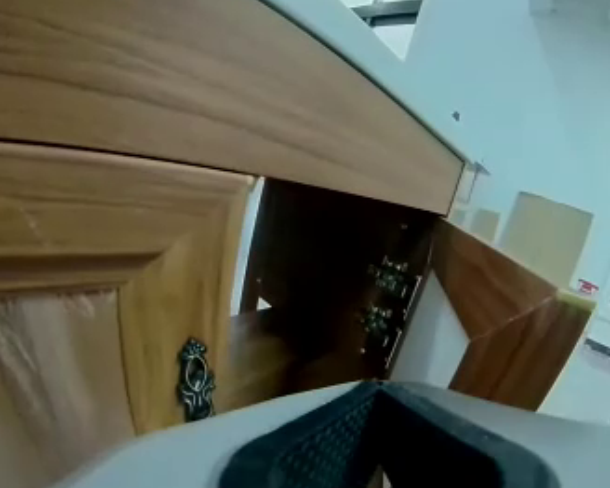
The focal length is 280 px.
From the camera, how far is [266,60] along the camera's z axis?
114 millimetres

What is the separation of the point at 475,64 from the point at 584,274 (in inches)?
78.87

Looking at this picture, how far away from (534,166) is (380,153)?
2.278 m

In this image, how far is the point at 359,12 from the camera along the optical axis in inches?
117.70

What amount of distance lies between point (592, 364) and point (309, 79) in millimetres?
2306

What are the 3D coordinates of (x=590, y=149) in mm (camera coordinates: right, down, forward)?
(2024, -717, 1325)

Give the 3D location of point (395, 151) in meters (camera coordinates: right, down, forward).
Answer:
(0.066, -0.071, 0.200)

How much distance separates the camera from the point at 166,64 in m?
0.108

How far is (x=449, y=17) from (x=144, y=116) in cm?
317.7

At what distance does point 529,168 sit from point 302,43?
2.353 m

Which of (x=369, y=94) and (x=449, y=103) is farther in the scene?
(x=449, y=103)

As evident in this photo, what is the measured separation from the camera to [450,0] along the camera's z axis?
78.37 inches

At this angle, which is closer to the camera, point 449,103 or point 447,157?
point 447,157

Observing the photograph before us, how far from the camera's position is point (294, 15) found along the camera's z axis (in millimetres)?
109

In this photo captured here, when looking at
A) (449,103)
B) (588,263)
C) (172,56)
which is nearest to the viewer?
(172,56)

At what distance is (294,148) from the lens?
0.142 metres

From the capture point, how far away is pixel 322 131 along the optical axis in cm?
14.9

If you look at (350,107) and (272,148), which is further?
(350,107)

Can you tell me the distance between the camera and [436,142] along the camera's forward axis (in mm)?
238

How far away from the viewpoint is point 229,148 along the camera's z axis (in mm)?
121

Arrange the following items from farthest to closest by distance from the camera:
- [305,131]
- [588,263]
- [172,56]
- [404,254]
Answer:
[588,263] > [404,254] > [305,131] > [172,56]

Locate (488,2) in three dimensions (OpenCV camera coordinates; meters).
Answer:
(1.532, -2.269, 1.739)

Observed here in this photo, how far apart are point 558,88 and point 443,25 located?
1.285m
